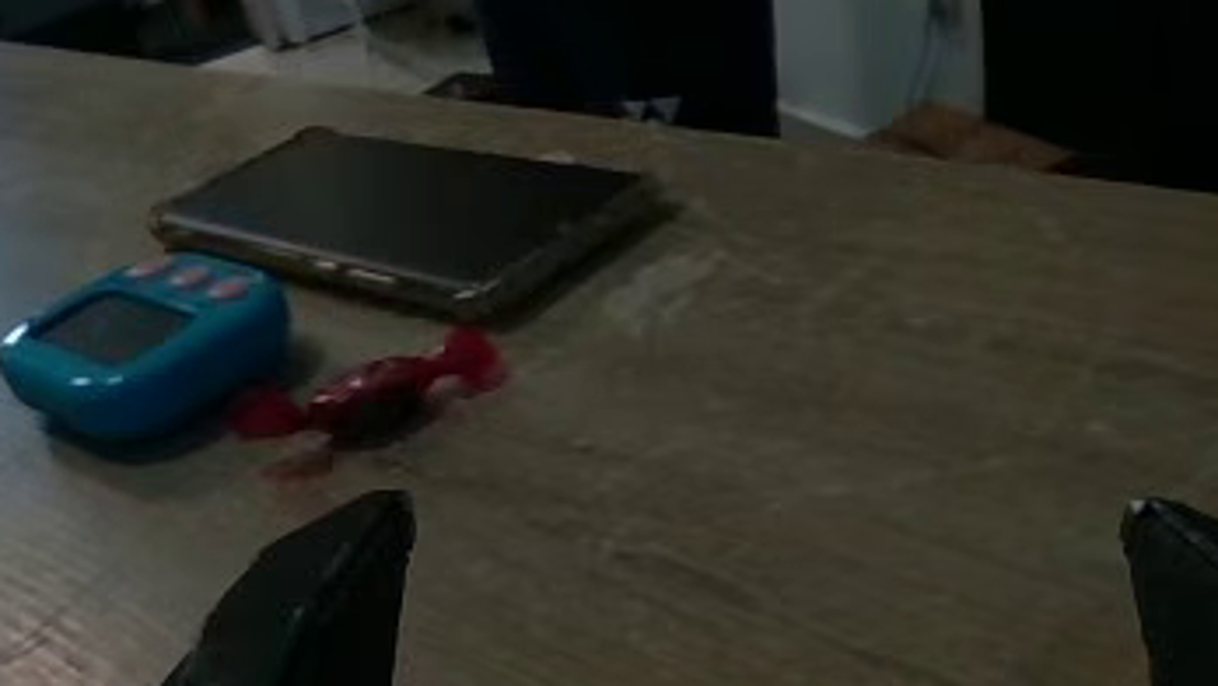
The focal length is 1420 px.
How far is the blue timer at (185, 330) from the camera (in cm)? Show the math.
True size ≈ 6.3 cm
Edges: (32, 407), (277, 285)
Size in the image = √((277 - 32)² + (407 - 285)²) = 274 px
Distance = focal length · true size / size in the image = 1420 · 6.3 / 274 = 32.6 cm
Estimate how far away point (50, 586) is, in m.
0.286
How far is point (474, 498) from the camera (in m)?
0.284
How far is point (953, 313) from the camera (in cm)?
30.5
